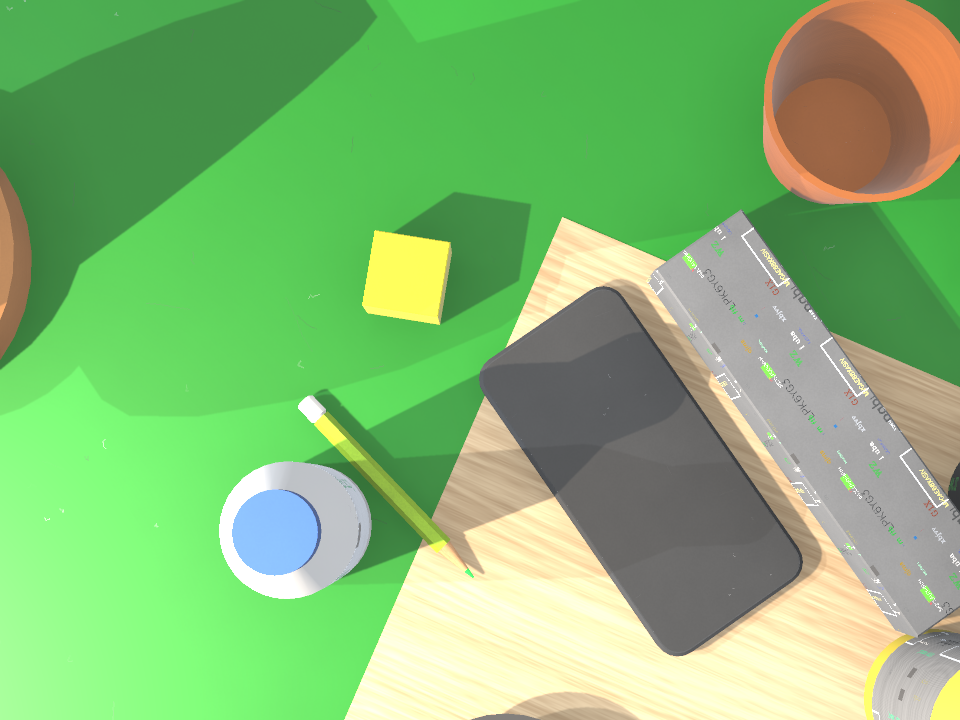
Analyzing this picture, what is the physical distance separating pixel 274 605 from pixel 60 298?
0.524ft

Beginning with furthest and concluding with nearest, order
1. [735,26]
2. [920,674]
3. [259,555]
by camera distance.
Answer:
[735,26]
[920,674]
[259,555]

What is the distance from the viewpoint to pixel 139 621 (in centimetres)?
70.2

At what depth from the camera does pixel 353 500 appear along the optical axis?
63.8 centimetres

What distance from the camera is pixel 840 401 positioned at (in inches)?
26.40

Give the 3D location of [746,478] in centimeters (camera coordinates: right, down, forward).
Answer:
(11.2, 5.0, 69.7)

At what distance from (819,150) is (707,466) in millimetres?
144

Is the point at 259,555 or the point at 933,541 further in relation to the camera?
the point at 933,541

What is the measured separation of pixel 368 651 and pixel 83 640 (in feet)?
0.39

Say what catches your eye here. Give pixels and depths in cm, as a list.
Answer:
- cup (862, 102): 71.4 cm
- bottle (294, 528): 58.2 cm

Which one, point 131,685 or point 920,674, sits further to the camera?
point 131,685

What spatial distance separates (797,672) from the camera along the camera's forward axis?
2.293 ft

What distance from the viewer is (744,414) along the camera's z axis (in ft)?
2.30

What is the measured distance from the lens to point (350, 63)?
2.363ft

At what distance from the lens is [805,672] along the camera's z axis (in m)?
0.70

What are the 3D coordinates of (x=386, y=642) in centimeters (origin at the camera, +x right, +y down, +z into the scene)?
(-3.9, 11.9, 70.0)

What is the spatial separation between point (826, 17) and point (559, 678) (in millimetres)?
290

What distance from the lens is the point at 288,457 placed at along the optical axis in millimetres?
707
